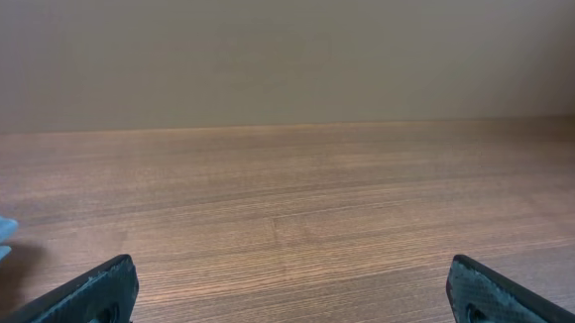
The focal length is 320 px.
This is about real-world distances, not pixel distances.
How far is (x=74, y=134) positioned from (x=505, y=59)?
836 millimetres

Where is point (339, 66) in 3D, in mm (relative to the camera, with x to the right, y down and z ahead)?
(96, -174, 587)

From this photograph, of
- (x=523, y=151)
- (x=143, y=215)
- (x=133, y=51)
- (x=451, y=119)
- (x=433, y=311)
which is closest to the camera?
(x=433, y=311)

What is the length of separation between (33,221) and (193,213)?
0.571 feet

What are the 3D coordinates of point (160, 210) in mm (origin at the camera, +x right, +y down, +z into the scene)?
(-153, 59, 391)

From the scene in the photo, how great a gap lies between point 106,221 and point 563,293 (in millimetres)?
487

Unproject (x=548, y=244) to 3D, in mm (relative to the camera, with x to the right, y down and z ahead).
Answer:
(310, 98, 372)

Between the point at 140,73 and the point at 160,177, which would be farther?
the point at 140,73

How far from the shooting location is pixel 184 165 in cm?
48.2

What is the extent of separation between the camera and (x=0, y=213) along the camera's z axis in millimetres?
372

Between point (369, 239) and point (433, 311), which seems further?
point (369, 239)

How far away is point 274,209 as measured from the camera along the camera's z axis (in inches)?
15.89

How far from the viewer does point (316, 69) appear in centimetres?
58.0

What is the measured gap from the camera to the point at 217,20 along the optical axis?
0.501 meters

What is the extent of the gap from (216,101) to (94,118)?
8.09 inches

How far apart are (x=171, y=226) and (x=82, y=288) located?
310 millimetres

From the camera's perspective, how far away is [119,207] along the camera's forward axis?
0.393m

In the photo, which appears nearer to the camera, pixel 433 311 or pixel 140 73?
pixel 433 311

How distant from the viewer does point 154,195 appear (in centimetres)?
41.6

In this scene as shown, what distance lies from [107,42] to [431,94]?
0.599m

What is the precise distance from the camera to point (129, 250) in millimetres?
334

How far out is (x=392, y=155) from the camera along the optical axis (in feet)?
1.801

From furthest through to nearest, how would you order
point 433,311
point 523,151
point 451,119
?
point 451,119 → point 523,151 → point 433,311
